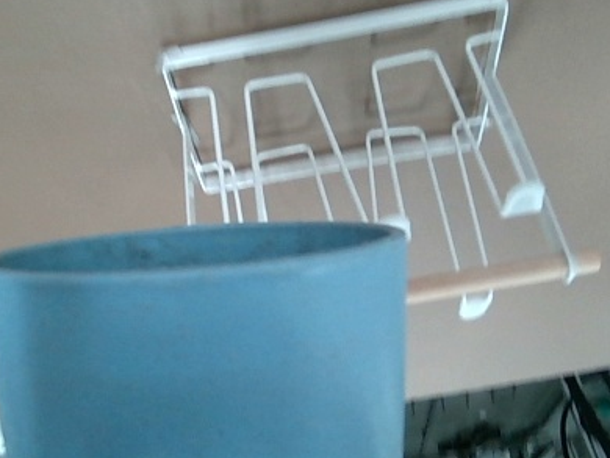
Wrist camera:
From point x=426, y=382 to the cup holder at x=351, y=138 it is 57 centimetres.
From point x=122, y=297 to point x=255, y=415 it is 2 centimetres.
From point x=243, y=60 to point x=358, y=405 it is 36 centimetres.
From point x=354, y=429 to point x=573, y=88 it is 47 centimetres.
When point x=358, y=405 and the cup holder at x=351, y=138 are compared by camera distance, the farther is the cup holder at x=351, y=138.
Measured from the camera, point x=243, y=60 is 41 centimetres away.
